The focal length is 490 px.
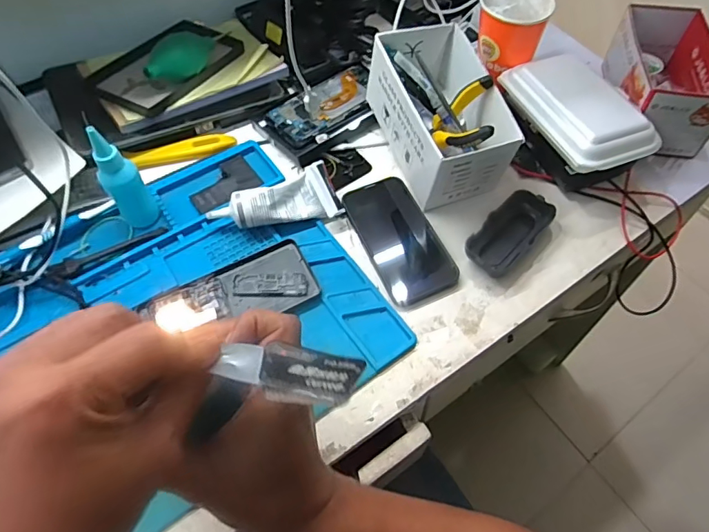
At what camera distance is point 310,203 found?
1.759 feet

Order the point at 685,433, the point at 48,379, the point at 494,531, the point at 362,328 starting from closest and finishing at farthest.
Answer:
the point at 48,379, the point at 494,531, the point at 362,328, the point at 685,433

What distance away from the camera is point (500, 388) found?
115.6 centimetres

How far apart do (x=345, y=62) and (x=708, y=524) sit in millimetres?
1195

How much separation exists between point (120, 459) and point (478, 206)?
42.3cm

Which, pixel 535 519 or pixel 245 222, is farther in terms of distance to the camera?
pixel 535 519

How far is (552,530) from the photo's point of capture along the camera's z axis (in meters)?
1.080

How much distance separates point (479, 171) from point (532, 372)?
78.8 centimetres

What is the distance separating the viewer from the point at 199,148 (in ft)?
1.947

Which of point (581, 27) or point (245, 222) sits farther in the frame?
point (581, 27)

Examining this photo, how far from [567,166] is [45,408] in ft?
1.657

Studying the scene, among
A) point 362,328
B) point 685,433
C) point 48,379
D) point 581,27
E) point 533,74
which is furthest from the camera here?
point 581,27

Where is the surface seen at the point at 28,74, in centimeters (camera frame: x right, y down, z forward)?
(-40.7, -24.4, 64.7)

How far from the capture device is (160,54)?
0.568 m

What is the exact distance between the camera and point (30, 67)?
646mm

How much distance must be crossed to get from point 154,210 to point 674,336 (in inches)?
49.51

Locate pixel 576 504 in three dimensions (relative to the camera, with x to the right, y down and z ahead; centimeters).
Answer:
(49.7, 52.7, 107.1)

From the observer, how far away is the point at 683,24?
59.9 centimetres

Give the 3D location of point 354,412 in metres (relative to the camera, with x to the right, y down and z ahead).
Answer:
(0.003, 0.127, 0.438)

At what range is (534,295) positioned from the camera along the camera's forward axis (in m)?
0.483

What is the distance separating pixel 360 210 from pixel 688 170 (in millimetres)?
402

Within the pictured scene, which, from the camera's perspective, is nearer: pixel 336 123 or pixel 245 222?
pixel 245 222

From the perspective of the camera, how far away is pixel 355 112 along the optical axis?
2.010 feet
